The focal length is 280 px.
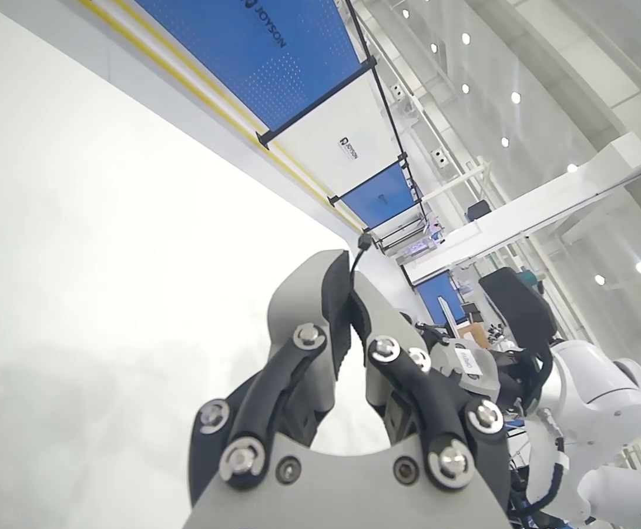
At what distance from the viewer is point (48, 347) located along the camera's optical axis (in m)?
0.18

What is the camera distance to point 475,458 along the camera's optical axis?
0.192 ft

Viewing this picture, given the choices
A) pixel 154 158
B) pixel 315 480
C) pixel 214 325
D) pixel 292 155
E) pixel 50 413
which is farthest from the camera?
pixel 292 155

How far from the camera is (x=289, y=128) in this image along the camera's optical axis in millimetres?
2603

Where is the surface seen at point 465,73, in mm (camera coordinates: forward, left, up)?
(5213, -2819, 3761)

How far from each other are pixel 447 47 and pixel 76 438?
7.08 meters

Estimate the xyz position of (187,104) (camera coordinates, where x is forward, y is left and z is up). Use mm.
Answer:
(1849, 849, 1017)

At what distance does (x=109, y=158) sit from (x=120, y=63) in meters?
1.68

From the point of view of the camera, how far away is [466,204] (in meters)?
5.46

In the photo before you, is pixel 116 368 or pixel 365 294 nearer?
pixel 365 294

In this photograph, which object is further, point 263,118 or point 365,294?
point 263,118

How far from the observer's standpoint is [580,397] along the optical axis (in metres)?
0.22

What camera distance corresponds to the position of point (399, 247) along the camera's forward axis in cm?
546.6

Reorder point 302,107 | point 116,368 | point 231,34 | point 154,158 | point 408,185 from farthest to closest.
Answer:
point 408,185
point 302,107
point 231,34
point 154,158
point 116,368

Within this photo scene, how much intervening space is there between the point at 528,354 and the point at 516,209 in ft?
16.65

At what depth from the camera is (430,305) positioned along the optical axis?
5182 millimetres

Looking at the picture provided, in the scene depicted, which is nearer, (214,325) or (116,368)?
(116,368)

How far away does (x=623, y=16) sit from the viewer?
8.351 ft

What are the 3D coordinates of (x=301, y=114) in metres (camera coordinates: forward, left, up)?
(2.447, 0.162, 1.290)

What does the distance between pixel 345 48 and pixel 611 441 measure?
2564 millimetres

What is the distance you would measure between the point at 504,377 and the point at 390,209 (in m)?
4.43

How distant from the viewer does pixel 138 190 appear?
301 millimetres

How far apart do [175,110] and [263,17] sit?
0.81 meters
